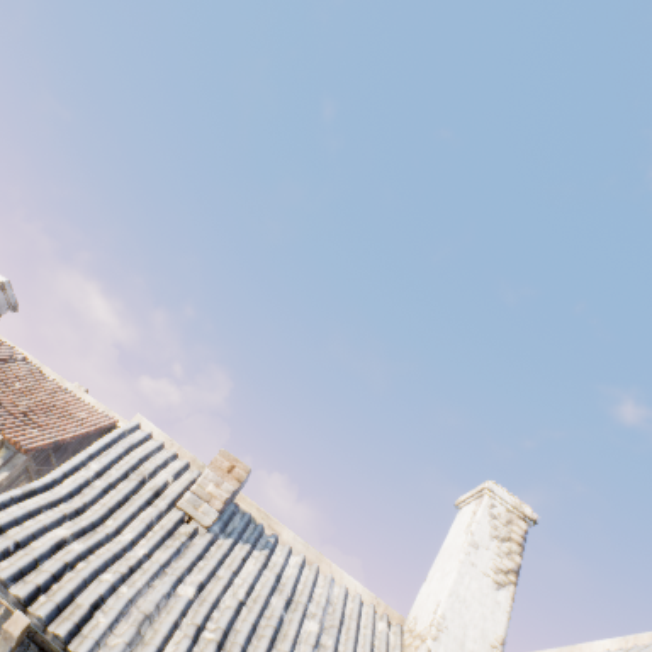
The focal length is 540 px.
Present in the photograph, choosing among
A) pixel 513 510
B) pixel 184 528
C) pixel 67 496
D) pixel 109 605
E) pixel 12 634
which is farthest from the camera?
pixel 513 510

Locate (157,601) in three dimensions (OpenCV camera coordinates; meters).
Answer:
(-1.74, 2.84, 5.36)

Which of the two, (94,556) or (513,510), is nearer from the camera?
(94,556)

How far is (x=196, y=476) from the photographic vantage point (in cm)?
795

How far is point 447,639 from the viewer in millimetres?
7117

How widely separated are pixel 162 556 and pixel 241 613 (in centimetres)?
113

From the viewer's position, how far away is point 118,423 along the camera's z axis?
16134 mm

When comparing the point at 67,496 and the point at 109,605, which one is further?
the point at 67,496

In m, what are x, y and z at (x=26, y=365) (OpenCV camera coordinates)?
(-9.69, 1.35, 16.54)

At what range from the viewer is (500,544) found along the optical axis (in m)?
8.31

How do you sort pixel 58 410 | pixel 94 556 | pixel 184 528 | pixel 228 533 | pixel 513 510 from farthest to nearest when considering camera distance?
pixel 58 410
pixel 513 510
pixel 228 533
pixel 184 528
pixel 94 556

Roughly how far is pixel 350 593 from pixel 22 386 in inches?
484

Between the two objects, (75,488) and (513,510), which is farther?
(513,510)

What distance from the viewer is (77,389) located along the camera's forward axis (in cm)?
1664

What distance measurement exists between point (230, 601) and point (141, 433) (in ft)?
9.75

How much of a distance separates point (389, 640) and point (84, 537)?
445 centimetres

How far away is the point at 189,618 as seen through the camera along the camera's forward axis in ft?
18.1

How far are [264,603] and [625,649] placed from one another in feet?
12.3

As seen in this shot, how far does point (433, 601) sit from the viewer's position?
7.61 metres

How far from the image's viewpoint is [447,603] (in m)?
7.40

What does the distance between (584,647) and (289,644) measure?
126 inches

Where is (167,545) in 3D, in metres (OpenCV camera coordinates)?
(-1.93, 2.66, 6.32)

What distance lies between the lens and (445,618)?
7266 mm
